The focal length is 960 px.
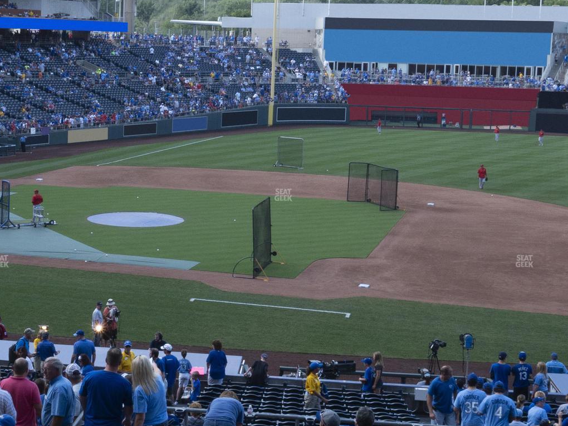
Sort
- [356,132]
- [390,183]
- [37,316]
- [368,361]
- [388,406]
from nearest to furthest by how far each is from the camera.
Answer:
1. [388,406]
2. [368,361]
3. [37,316]
4. [390,183]
5. [356,132]

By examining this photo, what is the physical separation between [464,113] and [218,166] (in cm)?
3251

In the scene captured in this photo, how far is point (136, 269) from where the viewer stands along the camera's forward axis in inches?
1135

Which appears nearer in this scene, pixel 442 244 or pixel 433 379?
pixel 433 379

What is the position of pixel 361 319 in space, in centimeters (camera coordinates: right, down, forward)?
(190, 269, 2489)

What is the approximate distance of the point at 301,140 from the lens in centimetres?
5620

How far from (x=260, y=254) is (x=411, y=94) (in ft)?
178

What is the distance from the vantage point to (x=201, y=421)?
1313 centimetres

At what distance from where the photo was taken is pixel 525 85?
8120 centimetres

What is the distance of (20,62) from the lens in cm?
6565

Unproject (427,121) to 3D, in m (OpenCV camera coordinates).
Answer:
(11.02, -7.15, 77.71)

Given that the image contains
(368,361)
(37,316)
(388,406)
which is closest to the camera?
(388,406)

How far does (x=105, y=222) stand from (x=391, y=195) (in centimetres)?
1201

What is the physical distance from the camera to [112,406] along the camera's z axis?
900 cm

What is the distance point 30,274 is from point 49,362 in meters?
18.7

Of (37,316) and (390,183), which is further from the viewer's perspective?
(390,183)

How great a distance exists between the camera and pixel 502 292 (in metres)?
28.1

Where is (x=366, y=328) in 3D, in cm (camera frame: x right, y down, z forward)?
(197, 284, 2412)

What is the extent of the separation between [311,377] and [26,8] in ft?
205

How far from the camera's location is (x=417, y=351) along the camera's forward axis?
22608 mm

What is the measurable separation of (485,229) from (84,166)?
73.2 ft

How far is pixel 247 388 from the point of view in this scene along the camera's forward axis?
1682 cm

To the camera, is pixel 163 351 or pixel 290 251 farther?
pixel 290 251
